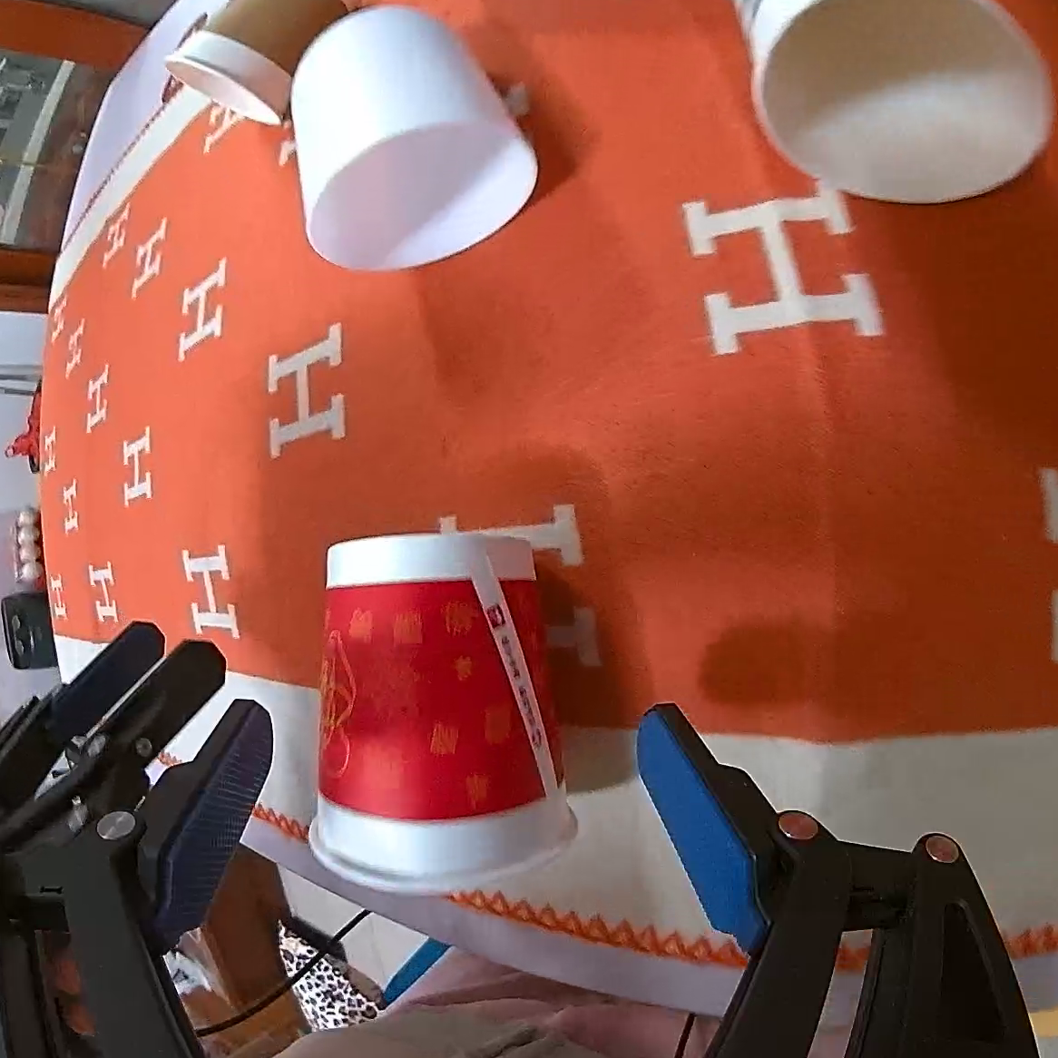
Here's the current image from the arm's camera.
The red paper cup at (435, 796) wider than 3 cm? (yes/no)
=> Yes
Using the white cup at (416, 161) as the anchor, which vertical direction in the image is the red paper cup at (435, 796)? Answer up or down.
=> Down
